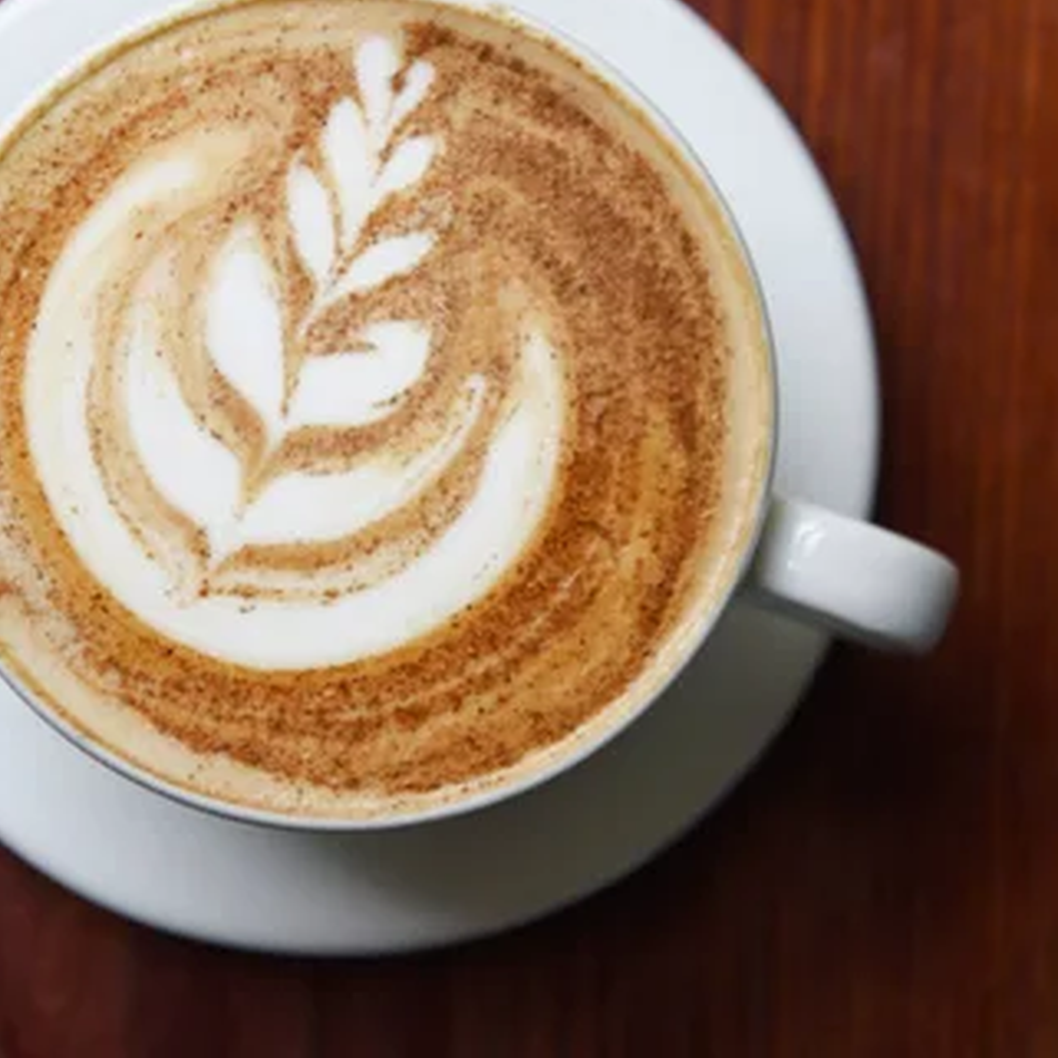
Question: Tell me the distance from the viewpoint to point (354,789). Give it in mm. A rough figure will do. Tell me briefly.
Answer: The scene depth at point (354,789) is 401 millimeters.

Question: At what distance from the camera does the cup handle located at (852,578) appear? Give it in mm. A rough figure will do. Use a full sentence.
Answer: Seen from the camera, the cup handle located at (852,578) lies at a depth of 397 millimeters.

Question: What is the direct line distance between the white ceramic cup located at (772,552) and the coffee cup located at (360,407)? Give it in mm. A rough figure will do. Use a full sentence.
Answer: The distance of the white ceramic cup located at (772,552) from the coffee cup located at (360,407) is about 56 millimeters.

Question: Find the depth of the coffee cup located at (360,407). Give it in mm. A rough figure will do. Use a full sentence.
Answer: Seen from the camera, the coffee cup located at (360,407) lies at a depth of 405 millimeters.

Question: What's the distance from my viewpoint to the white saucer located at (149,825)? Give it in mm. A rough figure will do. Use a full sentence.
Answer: The distance from the camera to the white saucer located at (149,825) is 432 millimeters.

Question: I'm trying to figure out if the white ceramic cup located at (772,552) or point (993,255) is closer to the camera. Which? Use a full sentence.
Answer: Checking the white ceramic cup located at (772,552) against point (993,255), the one with less depth is the white ceramic cup located at (772,552).

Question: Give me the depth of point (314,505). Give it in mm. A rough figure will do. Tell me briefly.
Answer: Point (314,505) has a depth from the camera of 404 millimeters.

